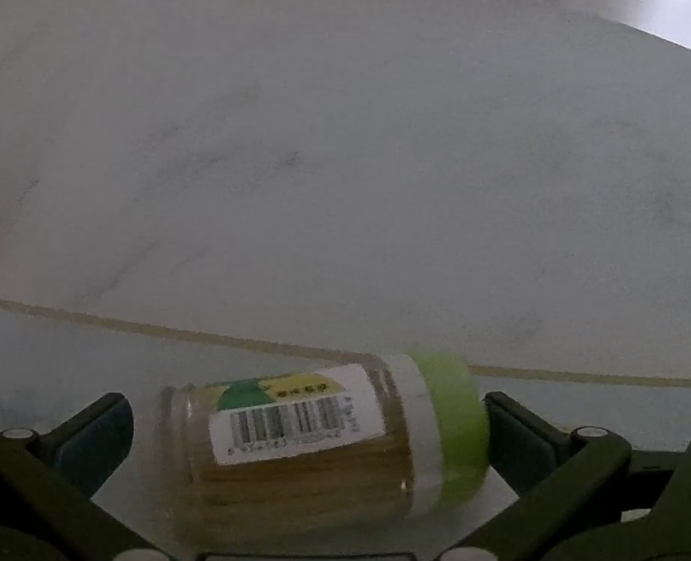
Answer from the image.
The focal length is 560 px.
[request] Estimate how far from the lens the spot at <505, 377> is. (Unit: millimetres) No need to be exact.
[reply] 191 millimeters
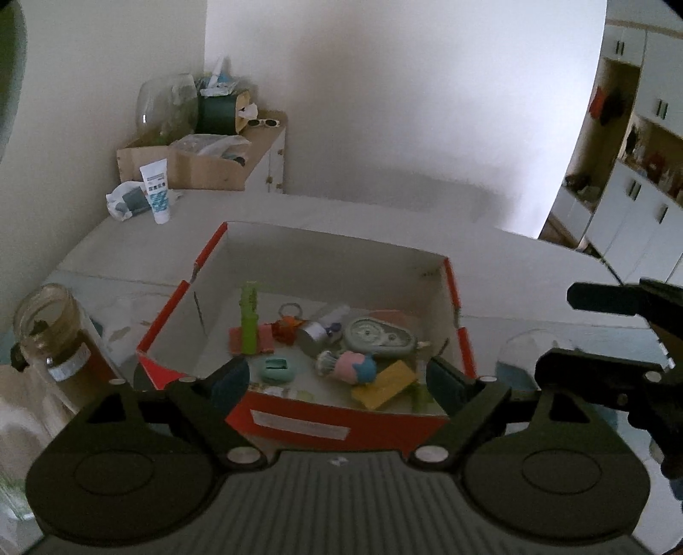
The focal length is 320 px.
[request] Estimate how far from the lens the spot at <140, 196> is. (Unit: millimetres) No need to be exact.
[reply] 547 millimeters
